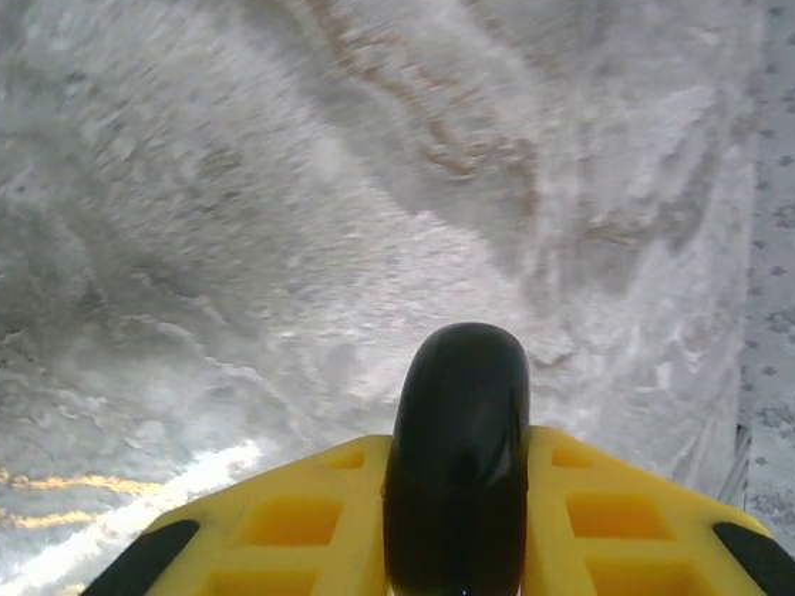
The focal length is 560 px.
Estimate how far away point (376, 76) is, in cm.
15.0
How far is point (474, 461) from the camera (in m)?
0.074
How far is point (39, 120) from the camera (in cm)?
9.4
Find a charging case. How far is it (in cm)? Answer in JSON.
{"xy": [455, 411], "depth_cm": 7.7}
